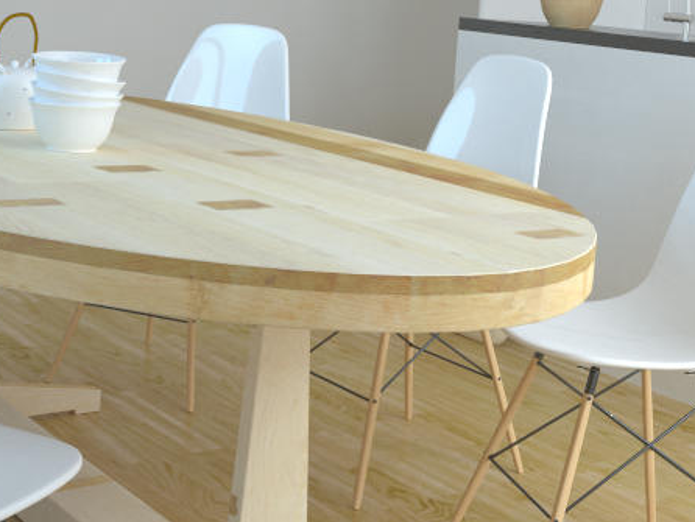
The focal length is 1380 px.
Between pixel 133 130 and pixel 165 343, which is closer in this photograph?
pixel 133 130

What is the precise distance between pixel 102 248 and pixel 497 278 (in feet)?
1.48

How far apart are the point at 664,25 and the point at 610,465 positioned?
10.7 ft

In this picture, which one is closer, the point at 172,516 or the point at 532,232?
the point at 532,232

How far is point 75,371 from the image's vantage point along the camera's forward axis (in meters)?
3.61

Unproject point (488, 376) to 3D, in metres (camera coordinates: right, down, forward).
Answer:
(0.31, 0.25, 3.03)

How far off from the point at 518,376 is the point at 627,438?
52 centimetres

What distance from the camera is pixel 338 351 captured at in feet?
12.9

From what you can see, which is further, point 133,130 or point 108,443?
point 108,443

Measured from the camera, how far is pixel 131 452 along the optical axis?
3062 millimetres

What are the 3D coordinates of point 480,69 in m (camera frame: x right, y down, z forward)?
(0.31, -0.44, 3.17)

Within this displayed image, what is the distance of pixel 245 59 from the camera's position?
3.70m

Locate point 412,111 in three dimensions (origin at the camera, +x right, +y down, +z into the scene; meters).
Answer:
(0.33, -0.77, 7.09)

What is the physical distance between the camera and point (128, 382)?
3.55 metres

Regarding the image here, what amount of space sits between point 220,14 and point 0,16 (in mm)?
1031

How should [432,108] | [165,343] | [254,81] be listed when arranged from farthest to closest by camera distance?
[432,108] → [165,343] → [254,81]

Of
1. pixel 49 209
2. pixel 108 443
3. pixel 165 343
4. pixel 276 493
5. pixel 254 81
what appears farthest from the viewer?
pixel 165 343

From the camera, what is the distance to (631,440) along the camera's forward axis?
3.33m

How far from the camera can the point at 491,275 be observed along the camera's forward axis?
5.19 feet

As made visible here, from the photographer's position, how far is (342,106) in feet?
22.4

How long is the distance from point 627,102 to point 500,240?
2.07m

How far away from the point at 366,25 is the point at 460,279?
17.7 feet

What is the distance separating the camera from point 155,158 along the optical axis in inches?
90.9
